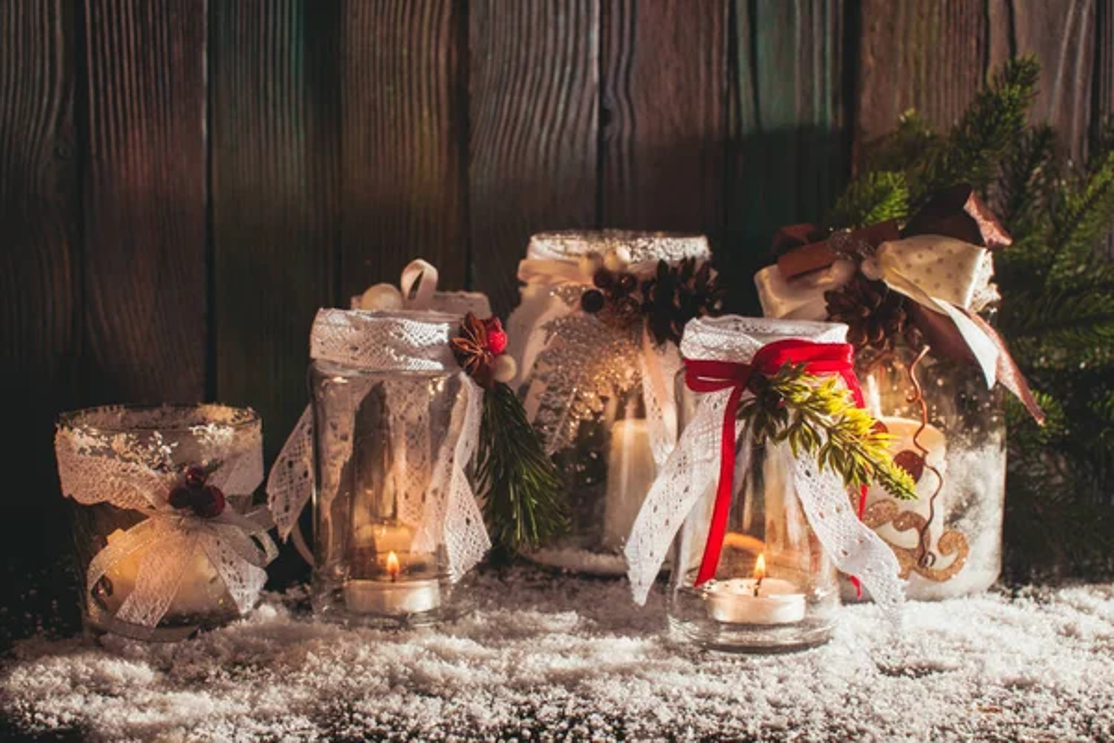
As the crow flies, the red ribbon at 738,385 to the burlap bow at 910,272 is 10 cm.
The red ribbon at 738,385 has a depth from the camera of 82 cm.
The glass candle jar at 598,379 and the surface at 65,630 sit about 25 cm from each other.
